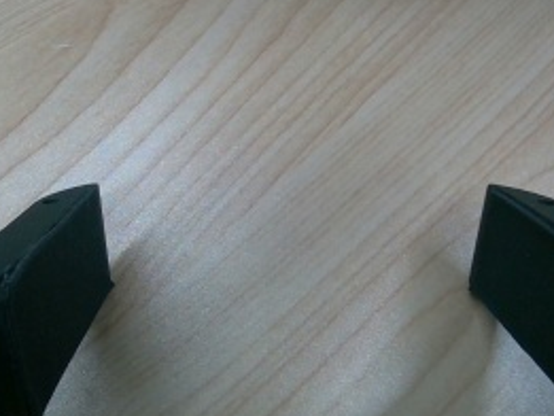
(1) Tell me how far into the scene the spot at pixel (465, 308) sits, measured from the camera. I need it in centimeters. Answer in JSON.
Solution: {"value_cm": 10.2}
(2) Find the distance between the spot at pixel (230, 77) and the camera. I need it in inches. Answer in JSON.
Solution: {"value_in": 5.0}
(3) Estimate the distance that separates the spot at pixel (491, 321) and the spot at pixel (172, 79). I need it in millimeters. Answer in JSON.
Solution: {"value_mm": 98}
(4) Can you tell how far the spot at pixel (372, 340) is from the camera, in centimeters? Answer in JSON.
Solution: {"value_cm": 9.8}
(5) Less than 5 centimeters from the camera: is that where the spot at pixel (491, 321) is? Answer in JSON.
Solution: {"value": false}
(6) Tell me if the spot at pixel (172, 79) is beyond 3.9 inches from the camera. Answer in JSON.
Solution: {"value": true}
